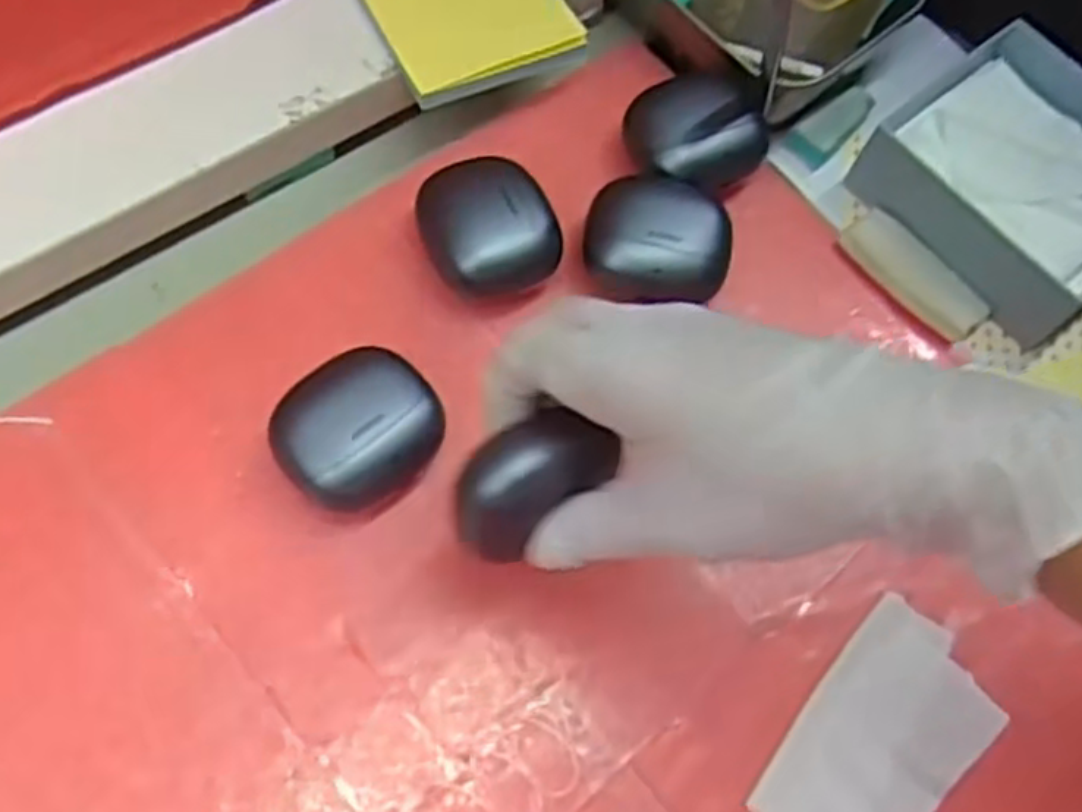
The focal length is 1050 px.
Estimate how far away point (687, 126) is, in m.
0.433
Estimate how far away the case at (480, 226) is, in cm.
41.4
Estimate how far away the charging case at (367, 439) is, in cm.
37.3
